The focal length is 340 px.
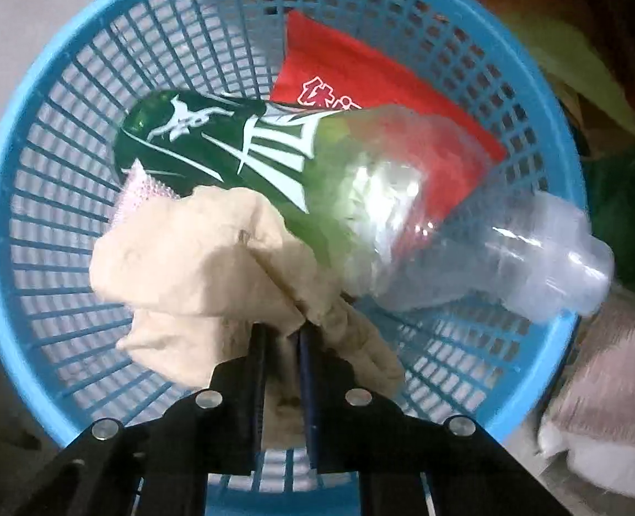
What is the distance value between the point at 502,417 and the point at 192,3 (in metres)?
0.221

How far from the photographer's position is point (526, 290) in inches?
3.59

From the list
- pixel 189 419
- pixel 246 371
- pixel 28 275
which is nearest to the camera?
pixel 189 419

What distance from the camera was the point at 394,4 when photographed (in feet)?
0.414

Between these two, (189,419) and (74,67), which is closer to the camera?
(189,419)

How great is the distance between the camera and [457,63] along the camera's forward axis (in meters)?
0.133

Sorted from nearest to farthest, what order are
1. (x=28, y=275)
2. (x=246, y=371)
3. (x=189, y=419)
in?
(x=189, y=419) < (x=246, y=371) < (x=28, y=275)

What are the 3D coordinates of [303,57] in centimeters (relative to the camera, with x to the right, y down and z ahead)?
(-0.5, -11.5, 17.0)

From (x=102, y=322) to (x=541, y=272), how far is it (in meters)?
0.185

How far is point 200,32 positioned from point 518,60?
0.156m

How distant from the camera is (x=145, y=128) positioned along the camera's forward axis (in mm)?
134

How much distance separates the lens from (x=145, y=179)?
0.134 m

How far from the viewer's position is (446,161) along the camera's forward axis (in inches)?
3.43

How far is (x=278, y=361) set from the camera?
0.104 metres

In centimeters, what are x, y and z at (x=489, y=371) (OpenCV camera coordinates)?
(6.6, 4.2, 11.2)

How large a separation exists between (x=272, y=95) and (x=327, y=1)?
7.1 centimetres

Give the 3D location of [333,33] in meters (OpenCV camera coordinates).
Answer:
(0.011, -0.118, 0.150)

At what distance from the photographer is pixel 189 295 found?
8.7 cm

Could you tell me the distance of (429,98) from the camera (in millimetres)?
148

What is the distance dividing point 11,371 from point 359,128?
14.8 centimetres

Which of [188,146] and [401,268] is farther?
[188,146]

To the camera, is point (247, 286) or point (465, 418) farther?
point (247, 286)

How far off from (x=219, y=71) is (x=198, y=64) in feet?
0.051
